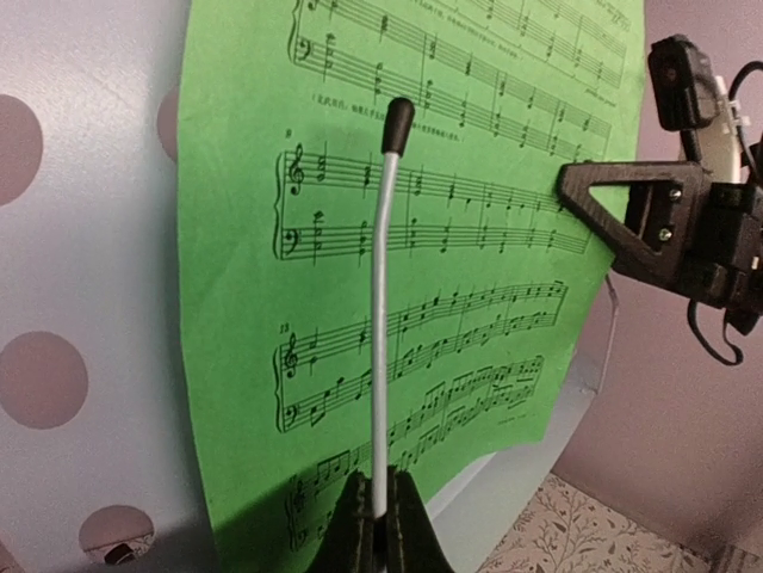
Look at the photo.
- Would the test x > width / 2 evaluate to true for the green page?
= yes
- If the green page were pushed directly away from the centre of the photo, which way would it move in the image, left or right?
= right
